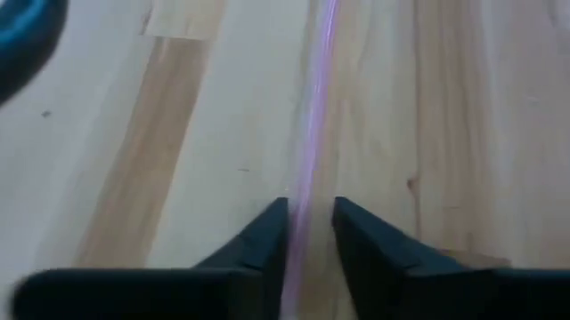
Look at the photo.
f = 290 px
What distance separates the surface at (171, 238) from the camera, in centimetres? Approximately 9.5cm.
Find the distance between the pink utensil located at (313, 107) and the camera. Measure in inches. Approximately 4.4in.
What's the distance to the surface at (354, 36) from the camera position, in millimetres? Approximately 122mm.
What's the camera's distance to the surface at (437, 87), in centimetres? Approximately 11.5cm.
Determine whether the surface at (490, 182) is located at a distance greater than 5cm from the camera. Yes.
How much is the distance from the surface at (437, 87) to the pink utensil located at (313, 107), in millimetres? Approximately 51mm.
